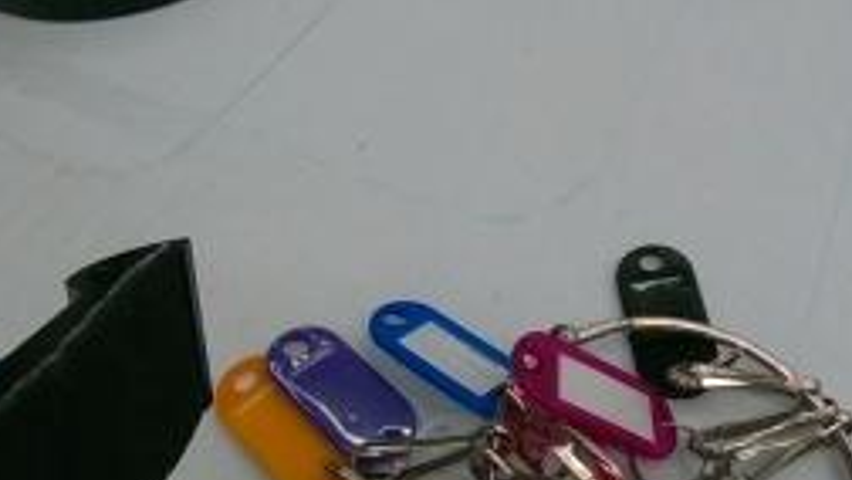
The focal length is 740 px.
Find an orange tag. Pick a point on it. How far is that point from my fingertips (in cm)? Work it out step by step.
Where the fingertips would meet: at (530, 278), depth ≈ 11.2 cm
Orange tag: at (262, 414), depth ≈ 18.6 cm
Forward = object depth − fingertip depth = 18.6 − 11.2 = 7.4 cm
Right of the fingertips ≈ -6.2 cm
Down from the fingertips ≈ 3.9 cm
Total distance = √(forward² + right² + down²) = √(7.4² + (-6.2)² + 3.9²) = 10.4 cm
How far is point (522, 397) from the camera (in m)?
0.17
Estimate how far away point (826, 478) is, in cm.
17.4
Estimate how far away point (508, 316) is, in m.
0.20
